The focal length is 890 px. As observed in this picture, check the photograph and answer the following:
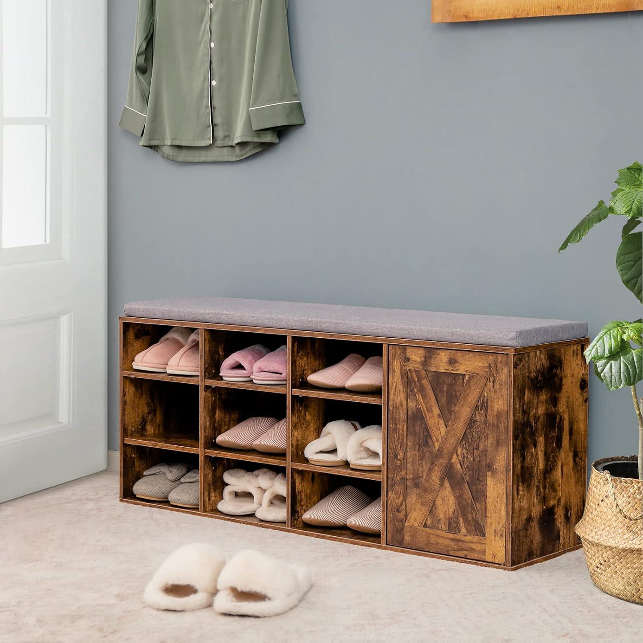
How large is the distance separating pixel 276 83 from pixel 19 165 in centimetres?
90

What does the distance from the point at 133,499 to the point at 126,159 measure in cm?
122

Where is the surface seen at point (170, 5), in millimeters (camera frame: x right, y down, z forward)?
(-514, -1076, 3023)

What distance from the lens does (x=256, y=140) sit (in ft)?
9.48

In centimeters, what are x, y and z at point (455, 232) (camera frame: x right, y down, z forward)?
(40, -27, 266)

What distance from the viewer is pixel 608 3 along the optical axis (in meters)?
2.38

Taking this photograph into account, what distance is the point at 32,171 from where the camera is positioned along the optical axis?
2.99 metres

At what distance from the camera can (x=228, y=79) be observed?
2.95 metres

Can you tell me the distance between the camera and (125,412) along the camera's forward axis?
2.87 m

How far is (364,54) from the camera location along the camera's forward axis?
109 inches

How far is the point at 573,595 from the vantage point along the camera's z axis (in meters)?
2.12

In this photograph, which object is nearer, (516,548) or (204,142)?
(516,548)

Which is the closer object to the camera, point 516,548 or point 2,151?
point 516,548

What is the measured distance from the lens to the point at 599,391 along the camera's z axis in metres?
2.49

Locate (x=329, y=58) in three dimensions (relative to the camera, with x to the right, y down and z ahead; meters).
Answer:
(0.03, -0.83, 2.81)

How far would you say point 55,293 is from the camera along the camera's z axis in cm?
306

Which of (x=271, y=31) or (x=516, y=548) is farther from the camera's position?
(x=271, y=31)

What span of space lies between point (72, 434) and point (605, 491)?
190 centimetres

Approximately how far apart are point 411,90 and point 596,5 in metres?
0.58

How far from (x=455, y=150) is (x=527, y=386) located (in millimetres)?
794

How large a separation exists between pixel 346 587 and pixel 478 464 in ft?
1.51
